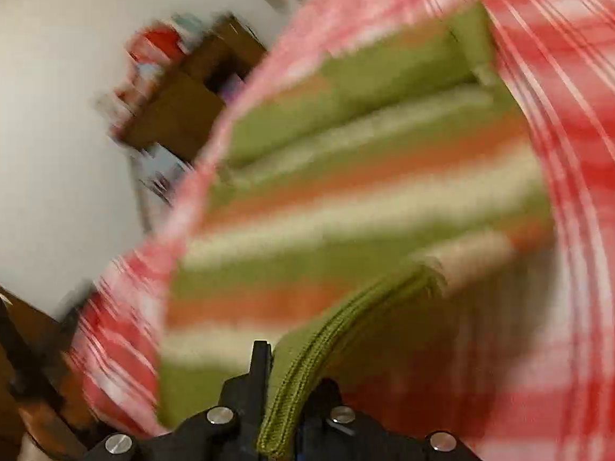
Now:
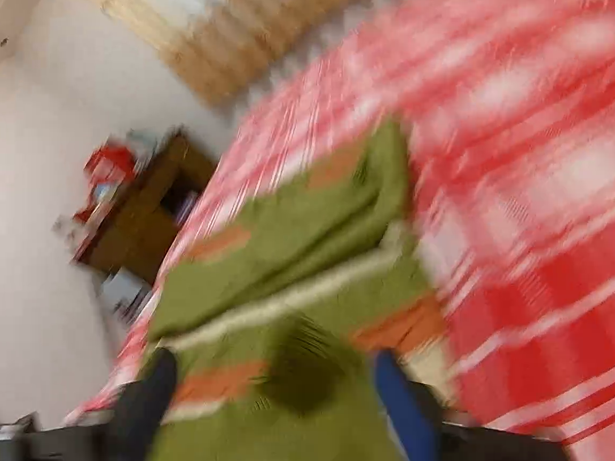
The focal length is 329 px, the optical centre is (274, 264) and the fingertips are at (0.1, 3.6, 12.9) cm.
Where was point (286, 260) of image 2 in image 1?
[375, 95]
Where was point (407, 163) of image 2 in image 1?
[493, 36]
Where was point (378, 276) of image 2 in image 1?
[473, 105]
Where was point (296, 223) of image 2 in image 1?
[385, 70]
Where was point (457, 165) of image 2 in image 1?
[537, 44]
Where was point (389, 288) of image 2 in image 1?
[484, 113]
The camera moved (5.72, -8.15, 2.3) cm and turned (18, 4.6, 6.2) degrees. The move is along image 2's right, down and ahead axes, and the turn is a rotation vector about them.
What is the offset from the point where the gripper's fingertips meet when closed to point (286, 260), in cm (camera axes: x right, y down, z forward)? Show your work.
Match in image 1: (375, 95)
Lens distortion: too large to triangulate
Estimated depth ~ 32.0 cm
Right of the camera = (x - centre x) * depth / focal length = (286 - 274) * 32.0 / 329 = 1.2 cm
Down from the camera = (y - centre y) * depth / focal length = (260 - 264) * 32.0 / 329 = -0.4 cm
Offset = (right, down, depth) - fingertips = (1.2, -0.4, 32.0) - (0.1, 3.6, 12.9) = (1.1, -4.0, 19.1) cm
Is that point where the fingertips would close? no
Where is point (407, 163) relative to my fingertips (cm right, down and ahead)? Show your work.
Match in image 1: (493, 36)
Lens distortion: too large to triangulate
Estimated depth ~ 27.6 cm
Right of the camera ~ 12.3 cm
Down from the camera ~ -9.3 cm
Offset = (right, down, depth) - fingertips = (12.3, -9.3, 27.6) - (0.1, 3.6, 12.9) = (12.2, -12.9, 14.7) cm
Is that point where the fingertips would close? no
